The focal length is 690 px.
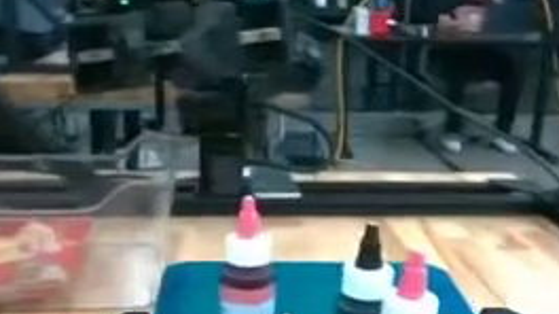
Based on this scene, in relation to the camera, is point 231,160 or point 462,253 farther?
point 231,160

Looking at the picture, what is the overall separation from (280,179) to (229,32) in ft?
0.88

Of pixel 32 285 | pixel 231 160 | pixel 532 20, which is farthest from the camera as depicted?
pixel 532 20

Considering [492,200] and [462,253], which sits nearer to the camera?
[462,253]

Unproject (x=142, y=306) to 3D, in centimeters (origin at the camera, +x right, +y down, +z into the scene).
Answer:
(-10.7, 11.7, 52.8)

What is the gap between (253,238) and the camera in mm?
410

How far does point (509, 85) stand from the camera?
4.85m

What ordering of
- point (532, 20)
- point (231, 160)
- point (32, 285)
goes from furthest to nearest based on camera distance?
1. point (532, 20)
2. point (231, 160)
3. point (32, 285)

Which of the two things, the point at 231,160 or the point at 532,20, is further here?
the point at 532,20

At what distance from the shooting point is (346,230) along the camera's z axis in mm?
720

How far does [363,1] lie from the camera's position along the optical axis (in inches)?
187.78

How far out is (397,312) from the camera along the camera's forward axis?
0.33 meters

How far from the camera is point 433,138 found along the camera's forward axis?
16.399ft

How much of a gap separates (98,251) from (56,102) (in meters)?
1.36

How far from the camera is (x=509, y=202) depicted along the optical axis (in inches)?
31.00

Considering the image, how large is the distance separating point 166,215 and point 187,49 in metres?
0.13

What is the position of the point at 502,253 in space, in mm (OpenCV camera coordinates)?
(219, 95, 670)

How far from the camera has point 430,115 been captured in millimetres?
5187

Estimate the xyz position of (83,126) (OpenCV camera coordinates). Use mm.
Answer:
(-527, -80, 1852)

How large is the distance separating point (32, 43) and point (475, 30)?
333.4 cm

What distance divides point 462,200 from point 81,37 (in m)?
0.45

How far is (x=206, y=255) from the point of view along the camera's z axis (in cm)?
64.1

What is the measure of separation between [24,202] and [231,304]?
1.373ft
